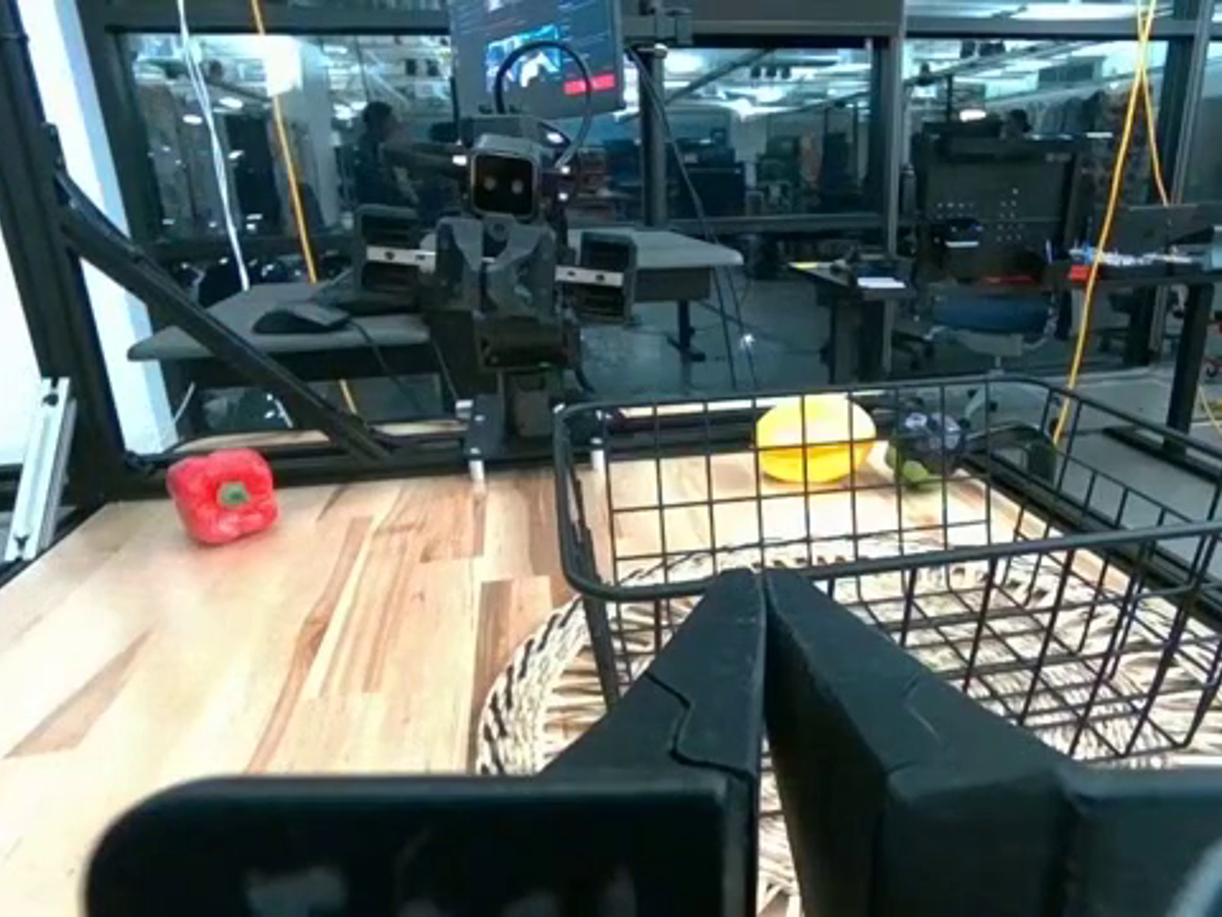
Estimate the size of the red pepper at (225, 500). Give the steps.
Actual span ~ 6.5 cm
Opposite edges: (210, 453), (238, 538)
Span in pixels = sqrt((238 - 210)**2 + (538 - 453)**2) = 89 px
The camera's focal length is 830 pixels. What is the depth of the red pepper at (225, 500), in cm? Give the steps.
Distance from the camera = focal length * actual span / span in pixels = 830 * 6.5 / 89 = 60.6 cm
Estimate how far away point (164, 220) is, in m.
3.45
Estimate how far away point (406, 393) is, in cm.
110.4
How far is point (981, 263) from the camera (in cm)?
243.7
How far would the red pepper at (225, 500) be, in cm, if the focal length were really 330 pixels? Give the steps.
Distance from the camera = focal length * actual span / span in pixels = 330 * 6.5 / 89 = 24.1 cm
